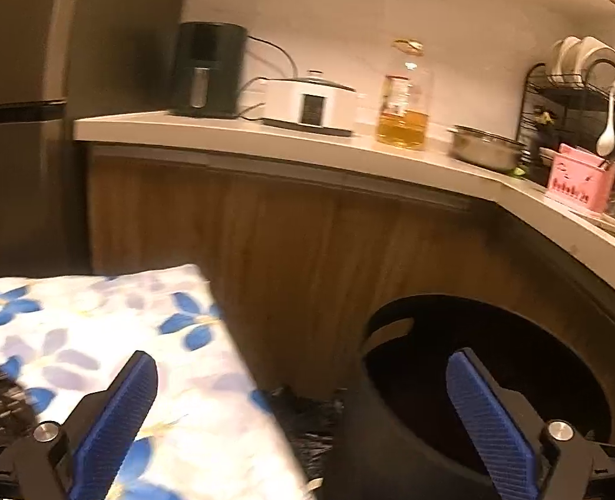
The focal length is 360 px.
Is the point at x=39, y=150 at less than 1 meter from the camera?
Yep.
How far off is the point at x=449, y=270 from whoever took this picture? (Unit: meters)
0.806
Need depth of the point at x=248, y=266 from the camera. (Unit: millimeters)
820
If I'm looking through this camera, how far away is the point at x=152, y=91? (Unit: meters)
1.035
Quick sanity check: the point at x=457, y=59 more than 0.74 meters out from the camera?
Yep.
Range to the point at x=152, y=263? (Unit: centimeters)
82.9
